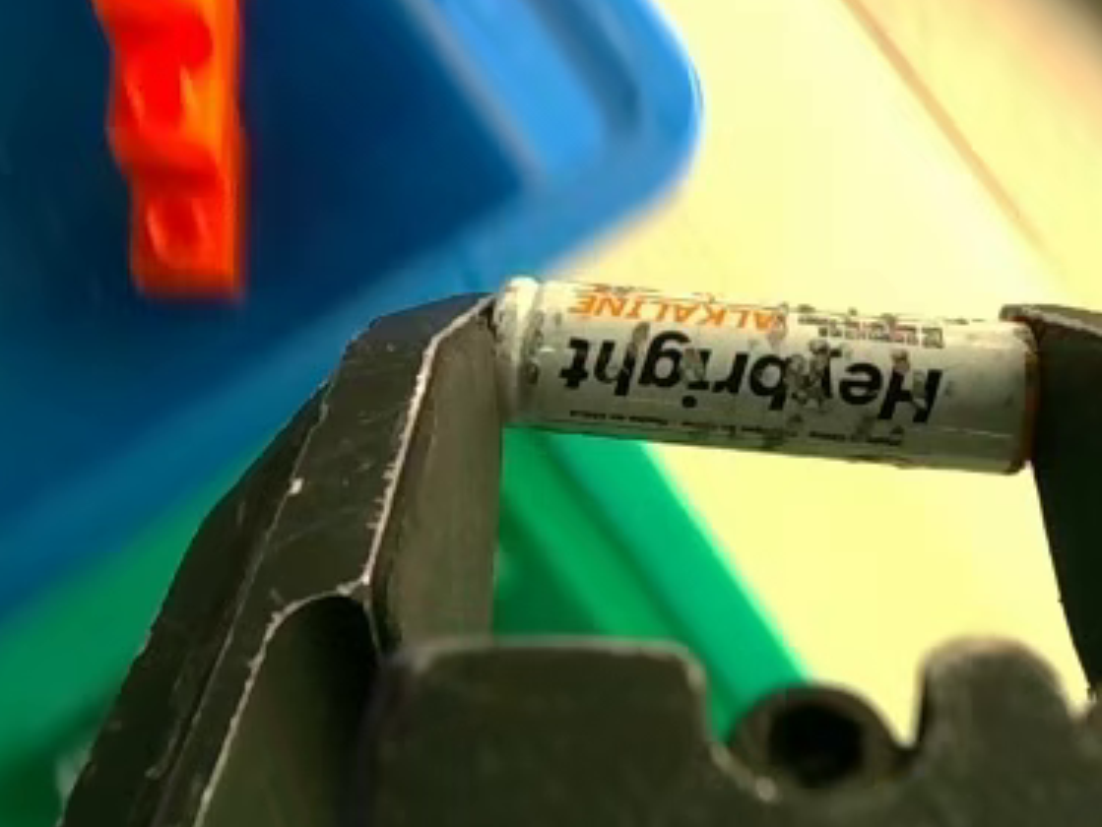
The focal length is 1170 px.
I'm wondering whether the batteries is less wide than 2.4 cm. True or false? true
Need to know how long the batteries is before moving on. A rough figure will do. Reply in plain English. Around 5 cm, longest side.
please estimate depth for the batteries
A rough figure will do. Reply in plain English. Maybe 10 cm.
